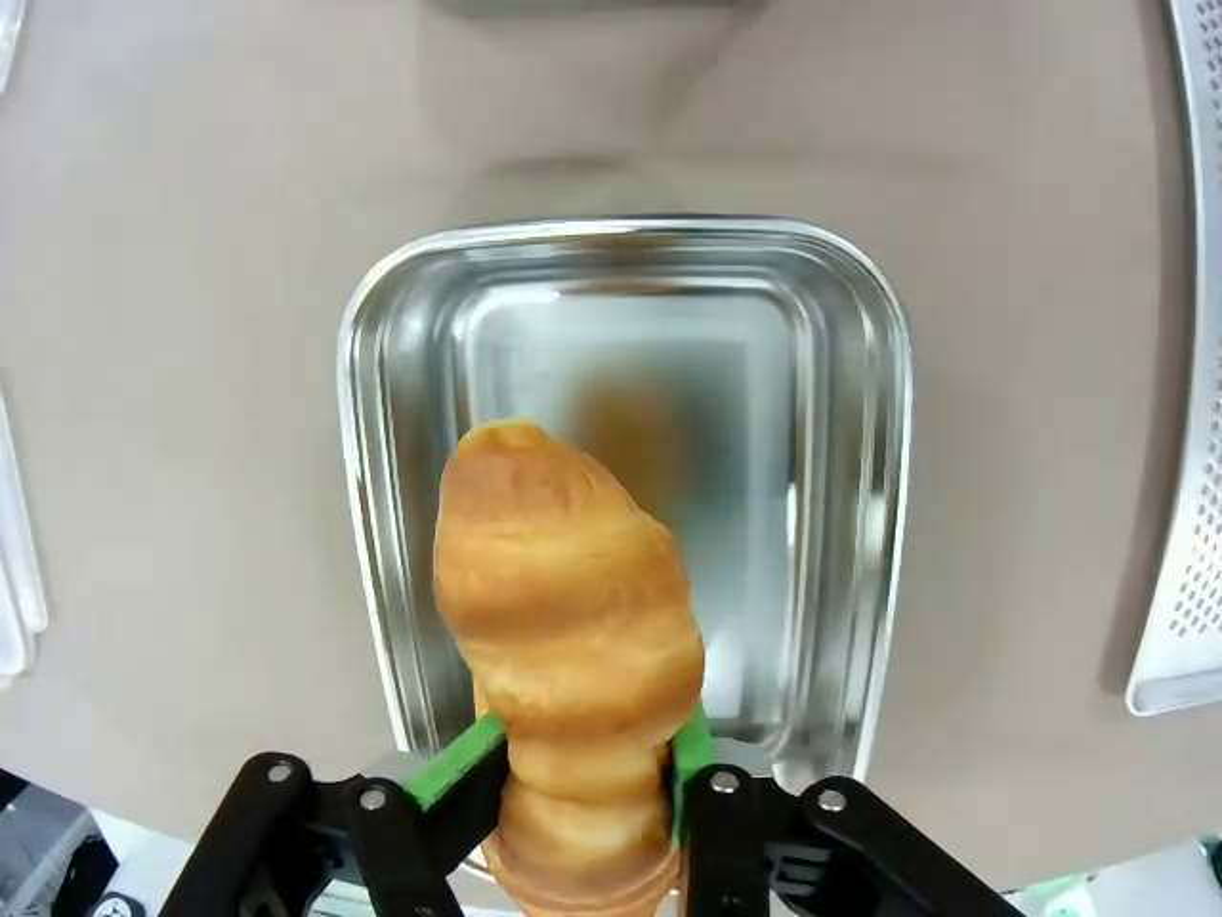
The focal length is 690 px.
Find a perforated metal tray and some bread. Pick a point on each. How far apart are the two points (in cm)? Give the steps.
Perforated metal tray: pixel (1177, 669), depth ≈ 20.8 cm
Bread: pixel (562, 583), depth ≈ 10.7 cm
Gap across the image ≈ 24.9 cm
Depth gap = 20.8 − 10.7 = 10.1 cm
Straight-line distance = √(gap across the image² + depth gap²) = √(24.9² + 10.1²) = 26.9 cm
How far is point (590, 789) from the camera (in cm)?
10.8
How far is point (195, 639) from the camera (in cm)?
24.9
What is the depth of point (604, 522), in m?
0.110
